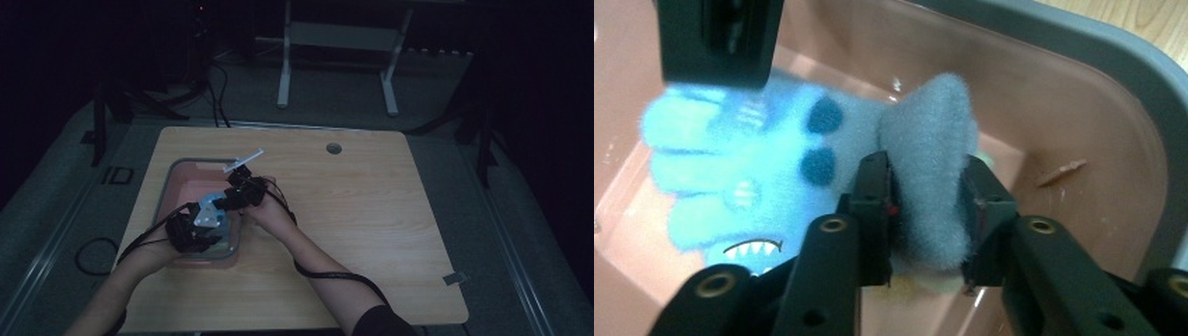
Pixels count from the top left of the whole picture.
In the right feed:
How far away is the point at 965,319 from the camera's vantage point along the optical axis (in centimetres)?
14.5

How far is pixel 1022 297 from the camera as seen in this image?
65mm

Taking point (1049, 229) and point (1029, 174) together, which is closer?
point (1049, 229)

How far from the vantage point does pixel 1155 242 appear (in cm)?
7.4

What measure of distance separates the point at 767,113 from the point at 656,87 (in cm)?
16.2

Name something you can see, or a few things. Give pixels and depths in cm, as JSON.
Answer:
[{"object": "fuzzy light-blue glove", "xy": [744, 183], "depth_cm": 9.5}]

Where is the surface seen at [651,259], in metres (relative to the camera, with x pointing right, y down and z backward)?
(-0.146, 0.055, -0.183)

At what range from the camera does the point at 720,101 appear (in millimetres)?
92

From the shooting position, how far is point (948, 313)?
147 mm

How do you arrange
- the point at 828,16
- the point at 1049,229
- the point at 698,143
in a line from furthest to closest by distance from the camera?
1. the point at 828,16
2. the point at 698,143
3. the point at 1049,229

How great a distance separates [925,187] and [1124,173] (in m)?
0.061

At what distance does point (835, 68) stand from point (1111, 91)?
14.6 cm

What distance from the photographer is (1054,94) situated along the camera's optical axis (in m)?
0.103

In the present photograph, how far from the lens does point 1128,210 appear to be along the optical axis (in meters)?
0.086

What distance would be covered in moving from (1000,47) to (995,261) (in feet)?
0.218

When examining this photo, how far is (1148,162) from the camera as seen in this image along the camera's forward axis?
0.080 meters

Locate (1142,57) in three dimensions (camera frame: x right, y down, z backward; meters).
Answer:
(0.061, -0.027, -0.073)

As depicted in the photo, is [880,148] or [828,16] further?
[828,16]
